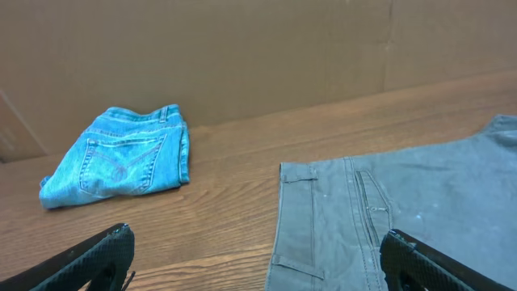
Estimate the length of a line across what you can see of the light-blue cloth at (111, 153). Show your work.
Actual size ≈ 21.8 cm
Endpoints: (61, 161), (188, 141)
Apparent size = √((188 − 61)² + (161 − 141)²) = 129 px
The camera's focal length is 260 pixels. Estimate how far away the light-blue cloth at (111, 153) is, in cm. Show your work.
Depth = focal length × actual size / apparent size = 260 × 21.8 / 129 = 43.9 cm
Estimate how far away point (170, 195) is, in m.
0.408
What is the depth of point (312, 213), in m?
0.331
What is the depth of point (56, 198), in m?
0.408
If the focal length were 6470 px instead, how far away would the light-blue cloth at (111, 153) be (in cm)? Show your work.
Depth = focal length × actual size / apparent size = 6470 × 21.8 / 129 = 1093.4 cm
